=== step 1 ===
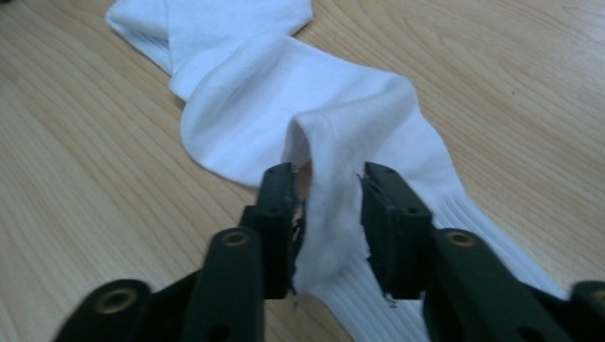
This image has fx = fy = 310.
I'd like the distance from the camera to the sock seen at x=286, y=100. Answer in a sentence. In this image, the depth of the sock seen at x=286, y=100 is roughly 0.162 m.
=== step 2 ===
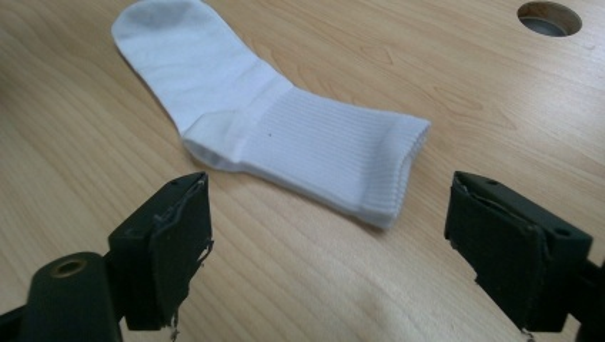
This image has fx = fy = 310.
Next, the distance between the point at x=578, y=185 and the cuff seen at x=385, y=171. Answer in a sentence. Going straight from the point at x=578, y=185 to the cuff seen at x=385, y=171 covers 0.125 m.
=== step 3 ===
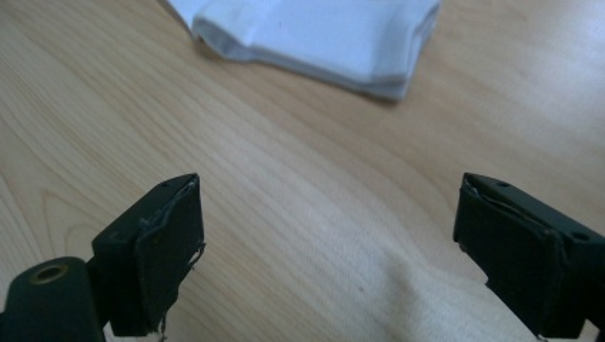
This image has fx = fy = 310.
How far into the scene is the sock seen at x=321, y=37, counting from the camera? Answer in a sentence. The distance from the camera to the sock seen at x=321, y=37 comes out to 0.196 m.
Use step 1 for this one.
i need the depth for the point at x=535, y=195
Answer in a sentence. The depth of the point at x=535, y=195 is 0.128 m.
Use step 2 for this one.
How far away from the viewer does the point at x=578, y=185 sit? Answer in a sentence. From where the picture was taken, the point at x=578, y=185 is about 0.189 m away.
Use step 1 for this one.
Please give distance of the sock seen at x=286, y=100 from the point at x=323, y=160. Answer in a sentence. The straight-line distance between the sock seen at x=286, y=100 and the point at x=323, y=160 is 0.070 m.
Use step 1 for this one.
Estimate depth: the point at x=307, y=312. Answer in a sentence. The distance between the lens and the point at x=307, y=312 is 0.118 m.
